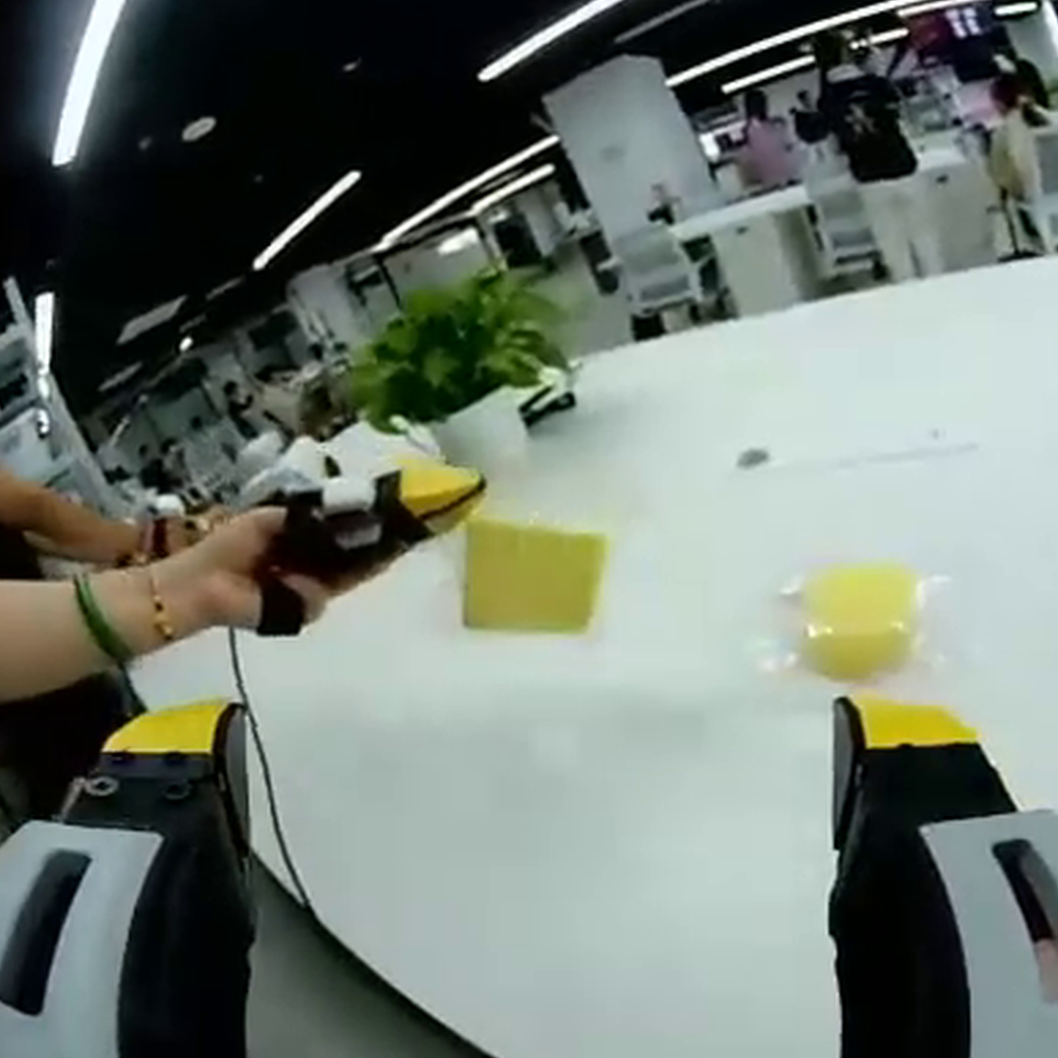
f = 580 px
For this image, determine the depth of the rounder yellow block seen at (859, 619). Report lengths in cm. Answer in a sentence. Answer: The camera sees the rounder yellow block seen at (859, 619) at a depth of 30.9 cm.
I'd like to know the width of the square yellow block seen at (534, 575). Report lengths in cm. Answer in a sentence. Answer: The physical width of the square yellow block seen at (534, 575) comes out to 8.1 cm.
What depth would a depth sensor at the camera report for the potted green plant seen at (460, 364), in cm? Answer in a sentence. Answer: From the lens, the potted green plant seen at (460, 364) is about 83.4 cm away.
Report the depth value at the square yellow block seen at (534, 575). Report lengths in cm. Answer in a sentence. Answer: Relative to the camera, the square yellow block seen at (534, 575) sits at a depth of 34.1 cm.
